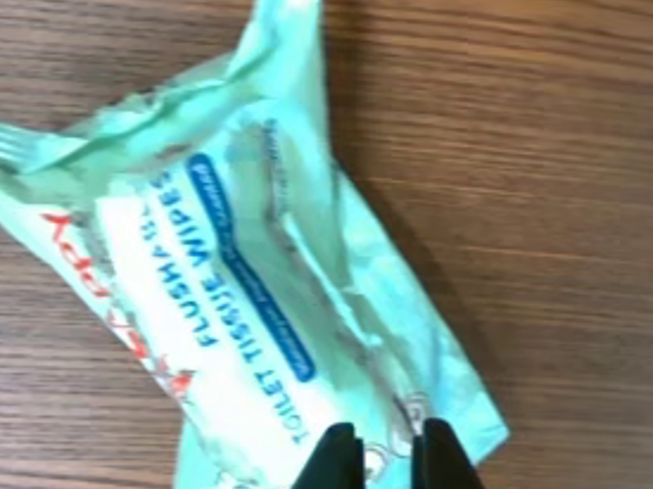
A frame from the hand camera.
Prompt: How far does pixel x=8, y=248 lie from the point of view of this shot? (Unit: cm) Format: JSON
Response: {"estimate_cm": 19}

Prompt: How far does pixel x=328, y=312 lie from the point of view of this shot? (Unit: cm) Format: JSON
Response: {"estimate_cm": 16}

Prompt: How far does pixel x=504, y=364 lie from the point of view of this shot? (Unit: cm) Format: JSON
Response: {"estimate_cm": 20}

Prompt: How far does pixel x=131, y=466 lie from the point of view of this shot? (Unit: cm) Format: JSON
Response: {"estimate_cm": 21}

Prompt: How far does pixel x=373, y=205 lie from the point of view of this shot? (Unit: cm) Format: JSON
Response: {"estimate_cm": 19}

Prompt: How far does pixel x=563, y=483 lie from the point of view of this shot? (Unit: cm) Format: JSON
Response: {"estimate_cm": 21}

